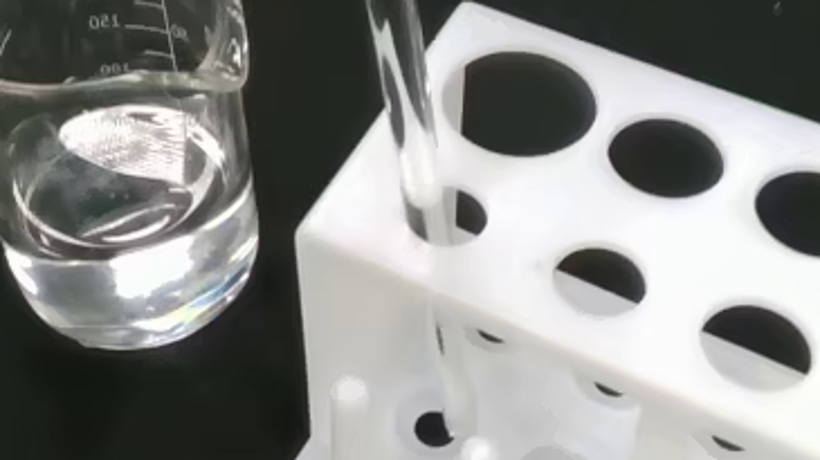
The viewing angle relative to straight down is 36 deg.
